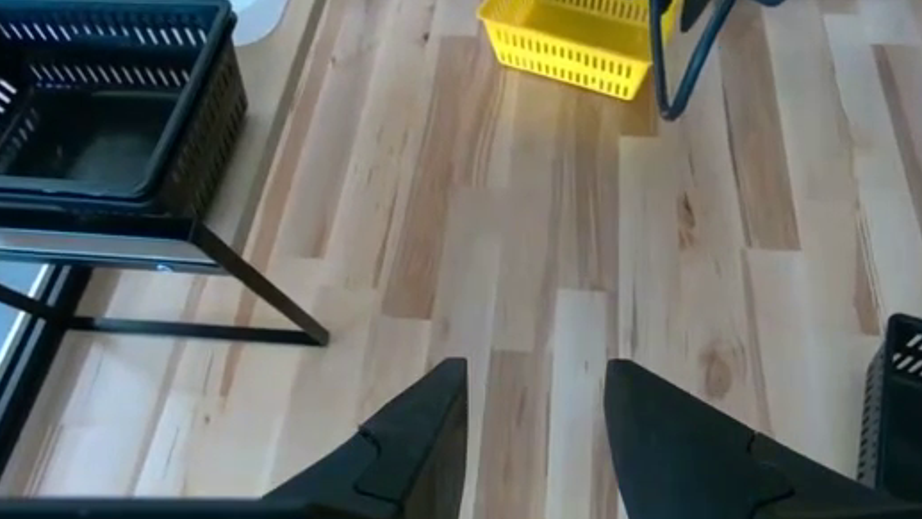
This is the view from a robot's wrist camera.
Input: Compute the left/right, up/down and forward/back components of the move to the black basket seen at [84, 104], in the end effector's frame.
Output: Left by 9.5 inches, up by 1.7 inches, forward by 9.4 inches.
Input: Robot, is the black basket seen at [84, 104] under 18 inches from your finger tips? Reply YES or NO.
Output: YES.
